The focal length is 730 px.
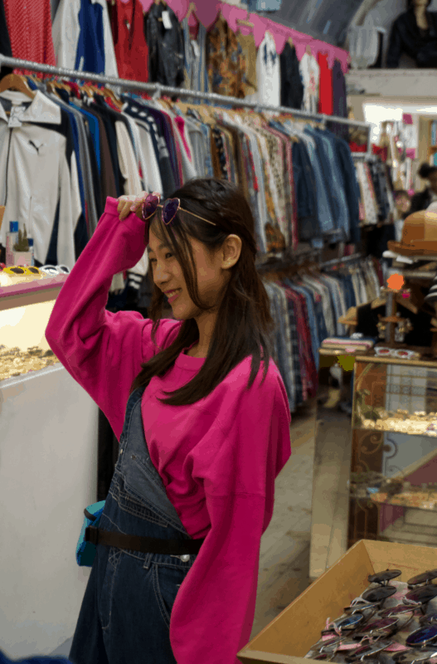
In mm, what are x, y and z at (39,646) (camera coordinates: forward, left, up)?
(2271, 557, -979)

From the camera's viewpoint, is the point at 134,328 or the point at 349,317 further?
the point at 349,317

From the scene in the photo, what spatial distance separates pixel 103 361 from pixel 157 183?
101 inches

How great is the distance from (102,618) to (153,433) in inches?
14.8

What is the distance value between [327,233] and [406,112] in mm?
3308

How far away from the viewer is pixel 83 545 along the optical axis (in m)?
1.56

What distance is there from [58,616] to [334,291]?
4358mm

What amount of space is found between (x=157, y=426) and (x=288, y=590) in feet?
6.88

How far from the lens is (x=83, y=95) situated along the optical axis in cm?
389

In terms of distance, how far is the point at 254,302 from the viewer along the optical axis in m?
1.38

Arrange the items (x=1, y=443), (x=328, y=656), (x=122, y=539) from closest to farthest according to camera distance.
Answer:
(x=328, y=656)
(x=122, y=539)
(x=1, y=443)

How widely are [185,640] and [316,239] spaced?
4692 millimetres

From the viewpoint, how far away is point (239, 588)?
1.25 metres

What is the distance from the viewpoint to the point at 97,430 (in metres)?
2.53

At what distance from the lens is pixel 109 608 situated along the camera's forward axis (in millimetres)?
1362

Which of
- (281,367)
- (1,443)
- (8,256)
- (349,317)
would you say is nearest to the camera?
(1,443)

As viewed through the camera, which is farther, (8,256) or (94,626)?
(8,256)

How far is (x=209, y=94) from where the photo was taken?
4.92m

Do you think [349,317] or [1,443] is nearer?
[1,443]

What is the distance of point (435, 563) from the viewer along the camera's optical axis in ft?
4.62

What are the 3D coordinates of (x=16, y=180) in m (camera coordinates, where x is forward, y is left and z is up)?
(3.29, 0.91, 0.68)

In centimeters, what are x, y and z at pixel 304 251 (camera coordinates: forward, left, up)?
(643, -76, 71)

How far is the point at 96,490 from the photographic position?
2525mm
